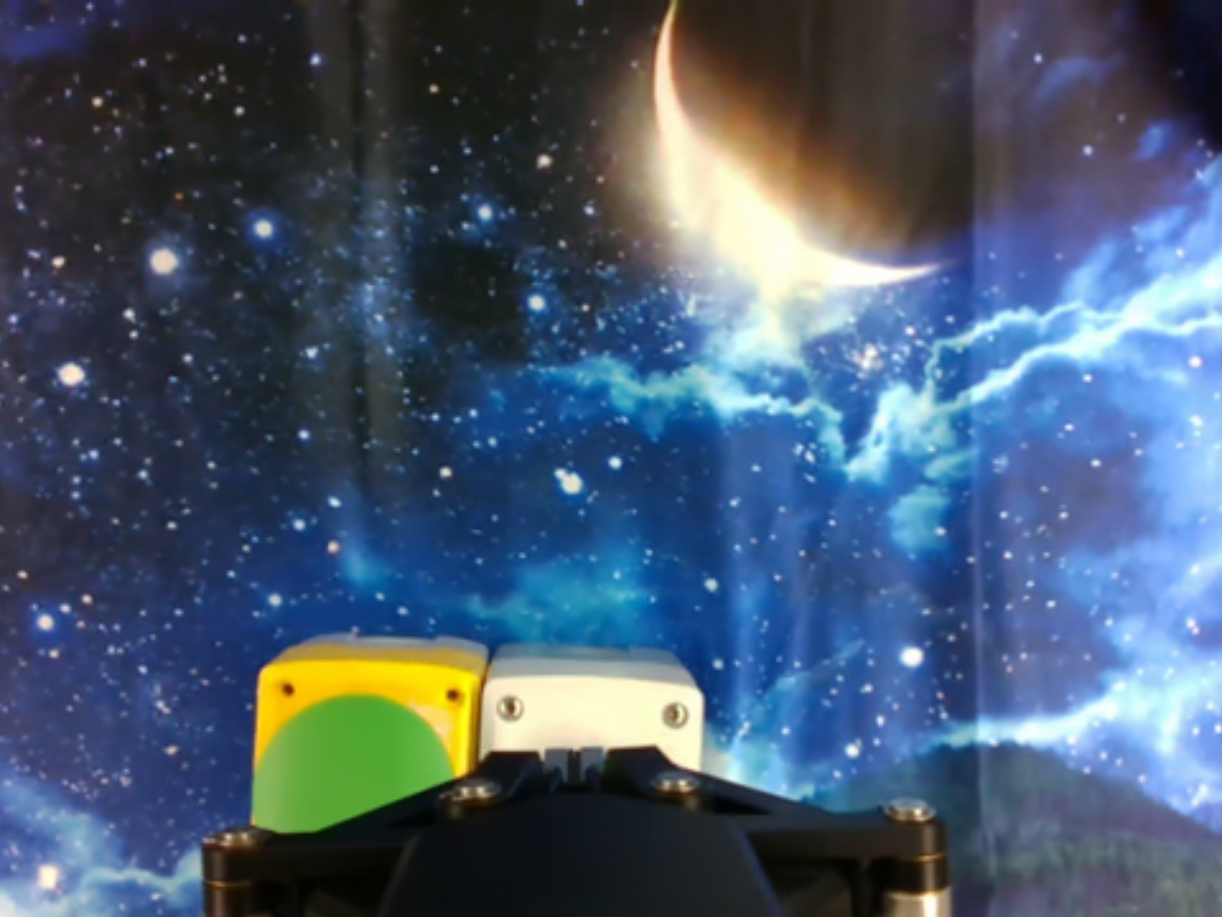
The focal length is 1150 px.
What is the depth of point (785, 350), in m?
0.432
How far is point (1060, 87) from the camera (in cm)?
43.4
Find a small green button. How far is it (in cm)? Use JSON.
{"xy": [355, 755], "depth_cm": 34.4}
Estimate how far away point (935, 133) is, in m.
0.433
